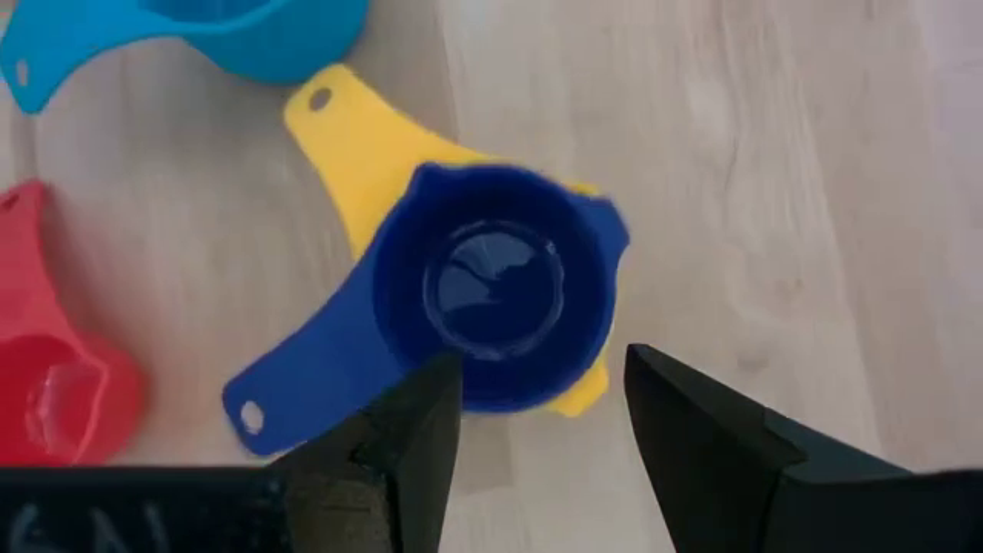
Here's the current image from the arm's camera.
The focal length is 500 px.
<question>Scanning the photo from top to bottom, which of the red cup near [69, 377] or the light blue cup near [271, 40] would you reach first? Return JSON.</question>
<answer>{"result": "the light blue cup"}</answer>
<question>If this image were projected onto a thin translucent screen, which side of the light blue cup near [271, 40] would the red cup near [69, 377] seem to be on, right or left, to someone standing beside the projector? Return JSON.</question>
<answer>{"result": "left"}</answer>
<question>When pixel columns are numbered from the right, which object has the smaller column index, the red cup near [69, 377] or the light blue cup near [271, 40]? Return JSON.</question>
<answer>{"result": "the light blue cup"}</answer>
